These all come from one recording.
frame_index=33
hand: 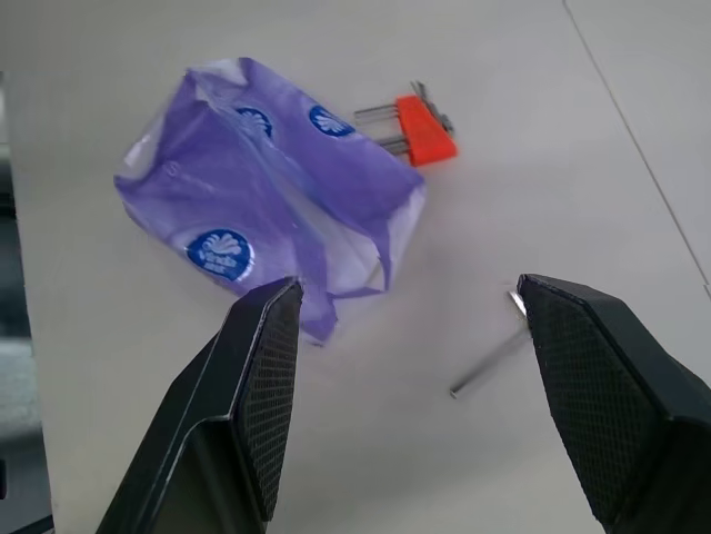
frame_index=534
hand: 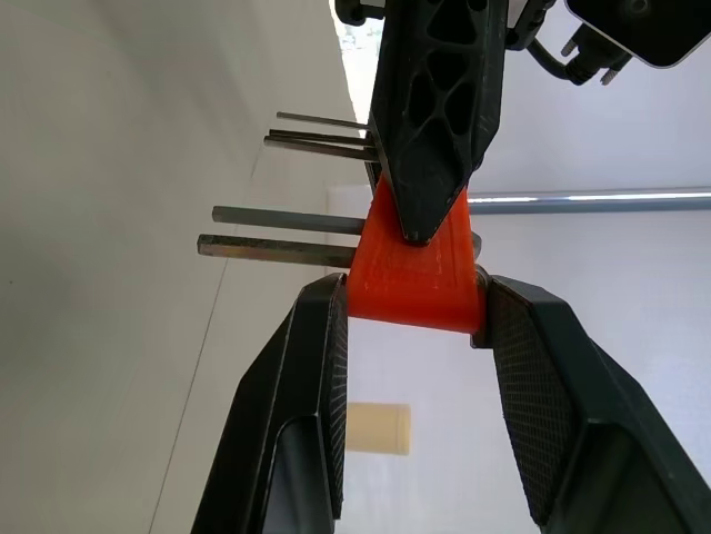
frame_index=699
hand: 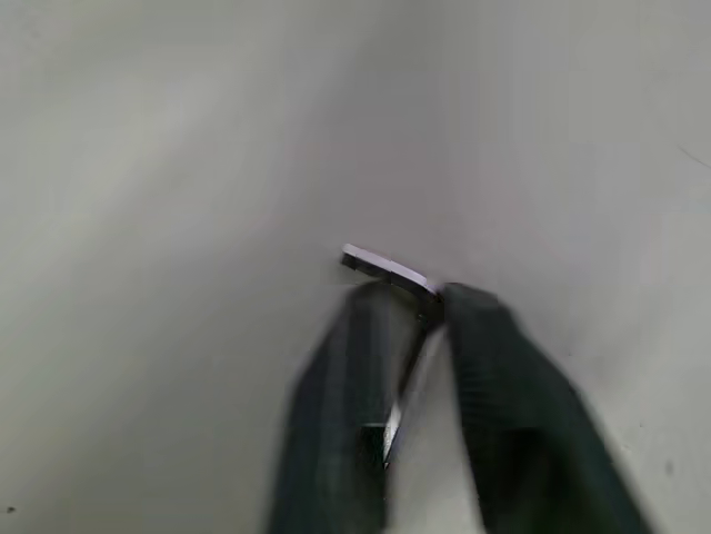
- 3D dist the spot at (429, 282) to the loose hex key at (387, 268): 11 mm.
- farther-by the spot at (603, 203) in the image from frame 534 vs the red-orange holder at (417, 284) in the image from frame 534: 732 mm.
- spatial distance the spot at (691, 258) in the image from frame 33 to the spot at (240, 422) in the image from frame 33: 369 mm.
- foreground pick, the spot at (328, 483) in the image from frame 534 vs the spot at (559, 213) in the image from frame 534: The spot at (328, 483) in the image from frame 534.
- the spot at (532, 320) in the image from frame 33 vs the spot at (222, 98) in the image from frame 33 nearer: The spot at (532, 320) in the image from frame 33.
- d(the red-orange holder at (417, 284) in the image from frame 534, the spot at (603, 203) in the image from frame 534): 879 mm.
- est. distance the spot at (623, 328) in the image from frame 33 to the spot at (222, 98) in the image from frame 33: 211 mm.
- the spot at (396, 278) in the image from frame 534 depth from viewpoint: 97 mm.
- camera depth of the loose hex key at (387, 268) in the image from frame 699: 109 mm.
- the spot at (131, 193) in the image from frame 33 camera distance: 203 mm.
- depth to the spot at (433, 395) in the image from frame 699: 96 mm.
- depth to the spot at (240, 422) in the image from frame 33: 61 mm.
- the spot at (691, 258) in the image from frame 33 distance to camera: 317 mm.
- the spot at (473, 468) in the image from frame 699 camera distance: 72 mm.
